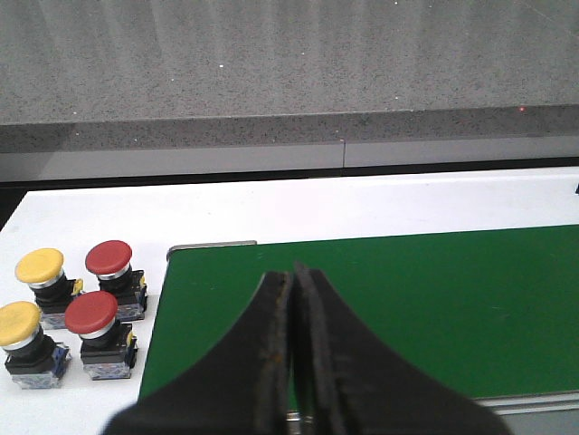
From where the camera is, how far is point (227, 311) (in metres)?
0.342

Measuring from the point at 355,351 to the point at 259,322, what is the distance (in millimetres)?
21

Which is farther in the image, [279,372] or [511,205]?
[511,205]

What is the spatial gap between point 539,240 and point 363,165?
0.804ft

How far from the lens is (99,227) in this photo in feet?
1.709

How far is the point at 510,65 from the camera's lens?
61.4 cm

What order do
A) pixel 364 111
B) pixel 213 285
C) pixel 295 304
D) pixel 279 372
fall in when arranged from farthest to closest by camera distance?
pixel 364 111, pixel 213 285, pixel 295 304, pixel 279 372

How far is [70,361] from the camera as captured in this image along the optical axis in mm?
386

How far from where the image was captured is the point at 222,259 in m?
0.383

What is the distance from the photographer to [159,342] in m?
0.323

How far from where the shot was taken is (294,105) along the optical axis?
1.776ft

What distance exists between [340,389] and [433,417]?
1.3cm

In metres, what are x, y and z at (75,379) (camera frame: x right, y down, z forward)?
(-0.179, 0.151, 0.373)

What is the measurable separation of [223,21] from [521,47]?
1.619 ft

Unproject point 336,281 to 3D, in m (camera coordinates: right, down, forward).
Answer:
(0.037, 0.069, 0.363)

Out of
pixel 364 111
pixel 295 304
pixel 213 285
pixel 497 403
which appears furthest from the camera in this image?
pixel 364 111

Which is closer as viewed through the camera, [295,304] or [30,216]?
[295,304]

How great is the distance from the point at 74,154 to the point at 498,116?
518mm

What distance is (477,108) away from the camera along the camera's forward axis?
524mm

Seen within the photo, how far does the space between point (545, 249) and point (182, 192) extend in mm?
406

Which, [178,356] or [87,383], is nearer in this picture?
[178,356]

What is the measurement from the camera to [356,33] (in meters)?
0.736

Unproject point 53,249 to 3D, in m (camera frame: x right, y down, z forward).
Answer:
(-0.206, 0.045, 0.389)
